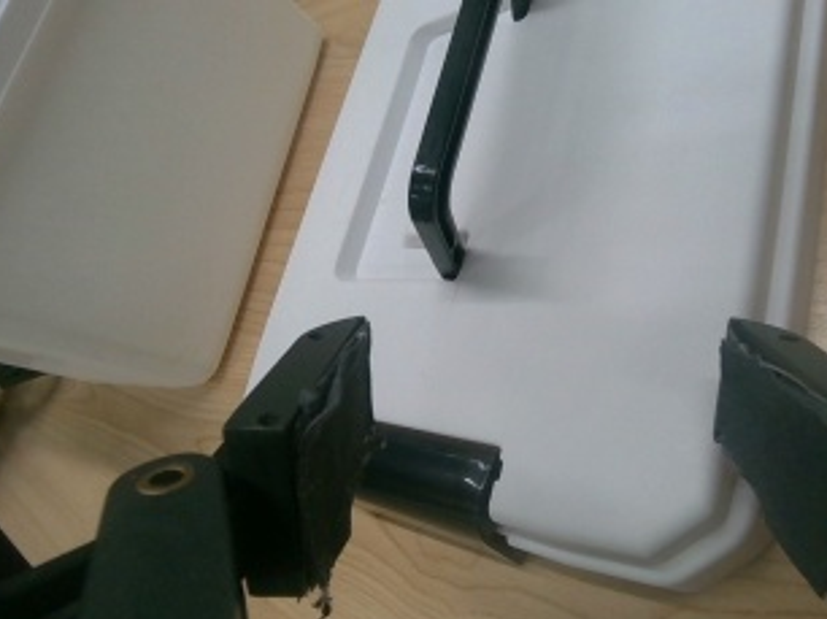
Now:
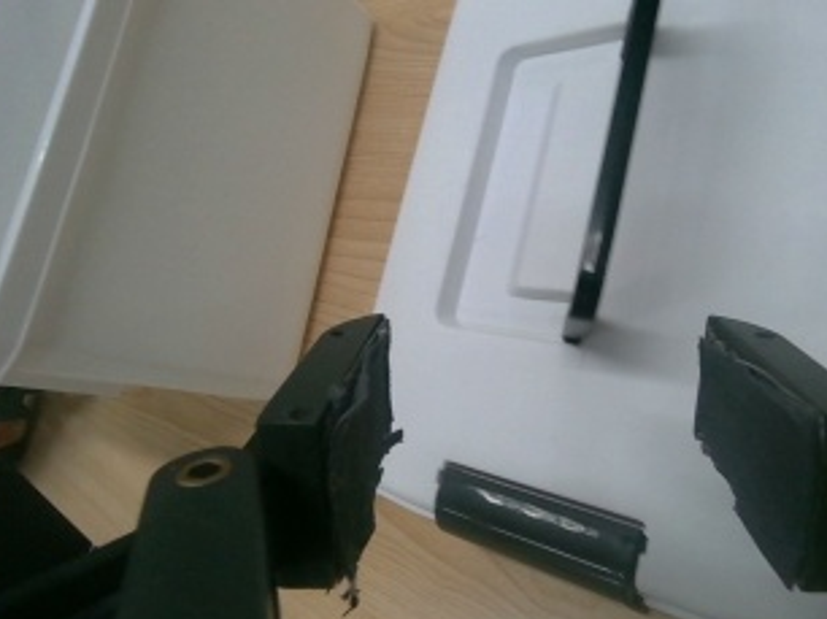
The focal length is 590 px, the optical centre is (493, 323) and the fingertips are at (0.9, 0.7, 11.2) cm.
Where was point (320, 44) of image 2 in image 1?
[264, 47]
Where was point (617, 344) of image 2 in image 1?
[488, 273]
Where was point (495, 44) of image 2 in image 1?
[411, 23]
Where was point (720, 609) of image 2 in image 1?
[569, 531]
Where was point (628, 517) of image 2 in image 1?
[486, 443]
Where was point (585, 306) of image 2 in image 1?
[441, 233]
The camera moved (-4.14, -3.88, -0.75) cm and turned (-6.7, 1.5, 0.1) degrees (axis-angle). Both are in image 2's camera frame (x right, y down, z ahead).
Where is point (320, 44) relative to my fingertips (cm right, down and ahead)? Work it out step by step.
Match in image 1: (264, 47)
Lens distortion: small
Corrected for the turn = (264, 47) rotated by (6.7, -1.5, -0.1) degrees = (230, -46)
Parallax in x = 230 - 320 = -90 px
Pixels from centre = 230 - 493 = -263 px
Depth = (focal length * move right - pixels from centre * move ahead) / parallax = (590 * (-4.14) - (-263) * (-0.75)) / (-90) = (-2442.6 - 197.25) / (-90) = -2639.85 / (-90) = 29.3 cm
Right of the camera ~ -8.7 cm
Down from the camera ~ -14.0 cm
From the fingertips = (right, down, depth) - fingertips = (-8.7, -14.0, 29.3) - (0.9, 0.7, 11.2) = (-9.6, -14.7, 18.1) cm
Between the fingers? no
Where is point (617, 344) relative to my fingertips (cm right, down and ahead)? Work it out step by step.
Match in image 1: (488, 273)
Lens distortion: small
Corrected for the turn = (488, 273) rotated by (6.7, -1.5, -0.1) degrees = (472, 202)
Parallax in x = 472 - 617 = -145 px
Pixels from centre = 472 - 493 = -21 px
Depth = (focal length * move right - pixels from centre * move ahead) / parallax = (590 * (-4.14) - (-21) * (-0.75)) / (-145) = (-2442.6 - 15.75) / (-145) = -2458.35 / (-145) = 17.0 cm
Right of the camera = (x - centre x) * depth / focal length = (617 - 493) * 17.0 / 590 = 3.6 cm
Down from the camera = (y - centre y) * depth / focal length = (344 - 323) * 17.0 / 590 = 0.6 cm
From the fingertips = (right, down, depth) - fingertips = (3.6, 0.6, 17.0) - (0.9, 0.7, 11.2) = (2.7, -0.1, 5.8) cm
Between the fingers? no
